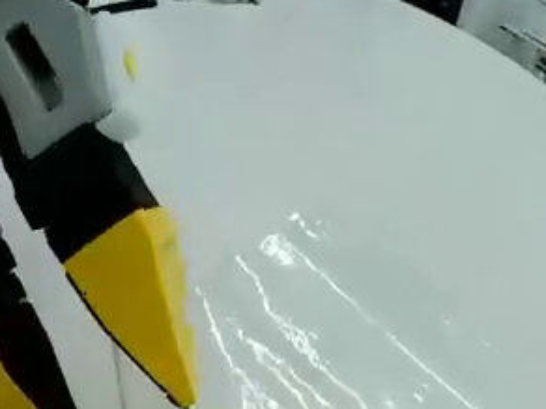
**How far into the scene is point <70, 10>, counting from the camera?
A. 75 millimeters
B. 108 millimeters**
A

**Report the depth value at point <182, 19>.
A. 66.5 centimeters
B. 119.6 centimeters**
A

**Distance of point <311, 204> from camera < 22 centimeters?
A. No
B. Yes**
A

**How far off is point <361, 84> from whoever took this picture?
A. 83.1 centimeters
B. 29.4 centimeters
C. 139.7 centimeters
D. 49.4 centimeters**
D

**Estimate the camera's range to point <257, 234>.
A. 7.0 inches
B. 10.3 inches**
B

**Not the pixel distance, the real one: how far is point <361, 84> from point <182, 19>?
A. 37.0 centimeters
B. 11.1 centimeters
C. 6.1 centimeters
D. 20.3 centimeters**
A

